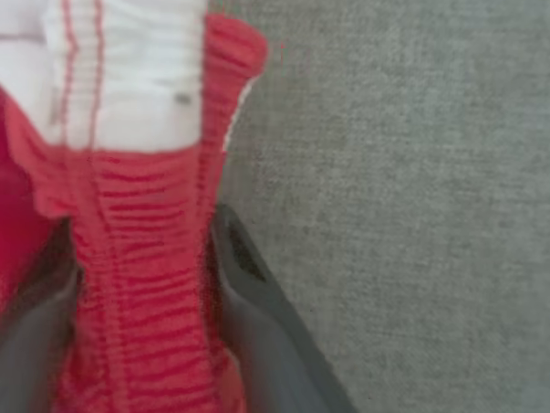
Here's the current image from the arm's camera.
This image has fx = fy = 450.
Operator: Give me the direct distance from the surface at x=264, y=28 to the surface at x=347, y=144.
Robot: 28 mm
Operator: Depth to the surface at x=347, y=144, please.
Robot: 95 mm
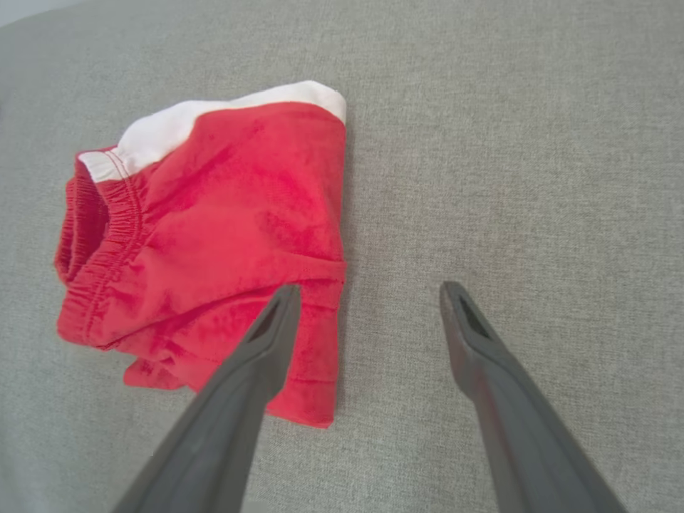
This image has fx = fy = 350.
Operator: Give me the direct distance from the surface at x=167, y=265 to the red shorts near x=211, y=228.
Robot: 28 mm
Operator: Depth to the red shorts near x=211, y=228, please.
Robot: 173 mm
